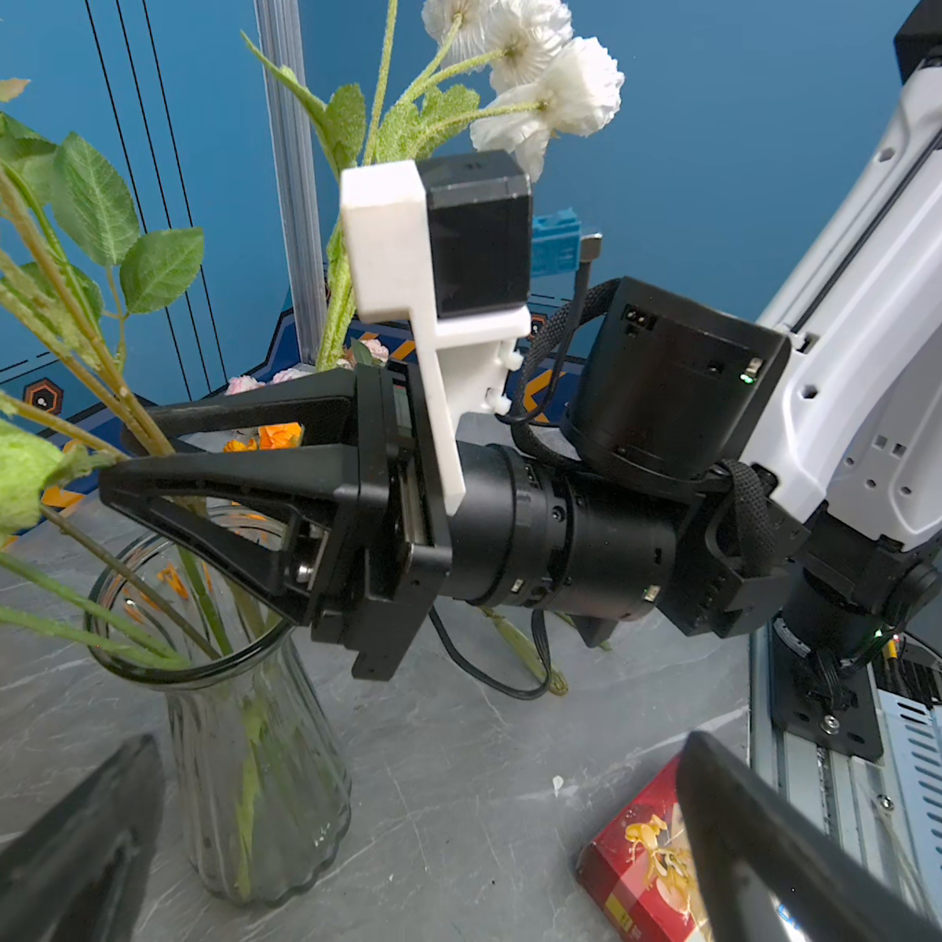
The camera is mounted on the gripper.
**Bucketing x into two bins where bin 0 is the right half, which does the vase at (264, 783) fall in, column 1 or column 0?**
column 1

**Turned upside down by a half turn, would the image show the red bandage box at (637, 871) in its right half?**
no

